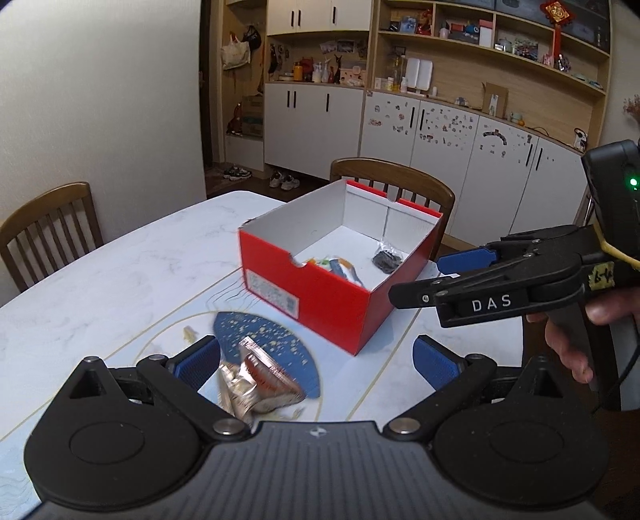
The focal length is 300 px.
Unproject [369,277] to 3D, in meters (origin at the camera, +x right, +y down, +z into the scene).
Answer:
(0.089, 0.019, 0.509)

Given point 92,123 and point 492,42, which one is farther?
point 492,42

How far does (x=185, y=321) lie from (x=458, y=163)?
1910 millimetres

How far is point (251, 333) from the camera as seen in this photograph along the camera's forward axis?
39.7 centimetres

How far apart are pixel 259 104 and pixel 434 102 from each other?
5.333ft

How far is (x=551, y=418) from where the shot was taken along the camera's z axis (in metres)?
0.049

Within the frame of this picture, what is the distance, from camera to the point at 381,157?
81.24 inches

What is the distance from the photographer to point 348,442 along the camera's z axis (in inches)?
2.16

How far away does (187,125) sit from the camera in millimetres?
1192

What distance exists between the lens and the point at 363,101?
1.920 metres

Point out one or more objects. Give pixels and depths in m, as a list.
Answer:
- shiny silver wrapper (256, 379): 0.287 m

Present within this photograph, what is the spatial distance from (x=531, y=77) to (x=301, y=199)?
2106 millimetres

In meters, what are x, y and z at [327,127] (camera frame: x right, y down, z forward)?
(0.080, -1.106, 2.196)

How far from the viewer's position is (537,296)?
118 mm

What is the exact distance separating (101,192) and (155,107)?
426mm

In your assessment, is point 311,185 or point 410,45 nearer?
point 410,45

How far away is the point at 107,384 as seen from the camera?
69mm

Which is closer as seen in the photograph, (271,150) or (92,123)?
(92,123)
